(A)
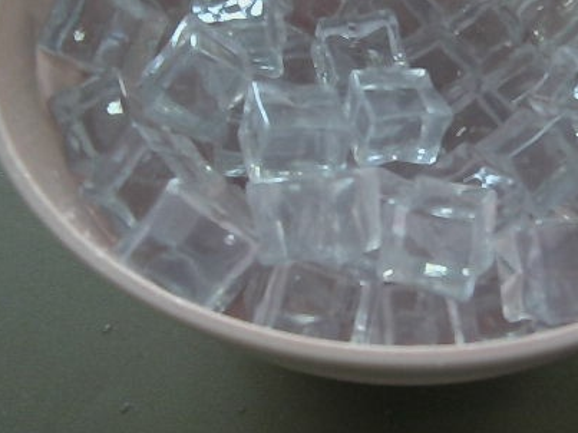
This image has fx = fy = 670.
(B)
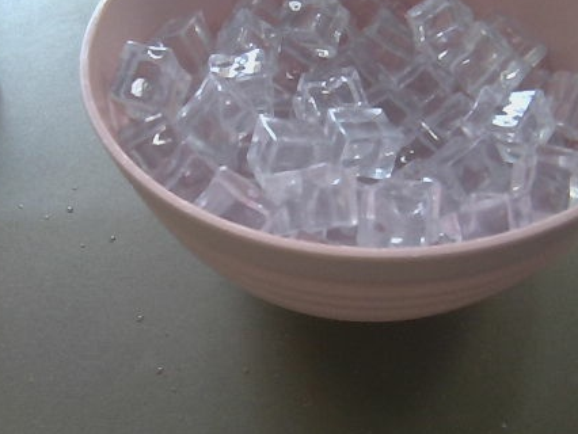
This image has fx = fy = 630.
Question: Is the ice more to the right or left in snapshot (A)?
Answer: right

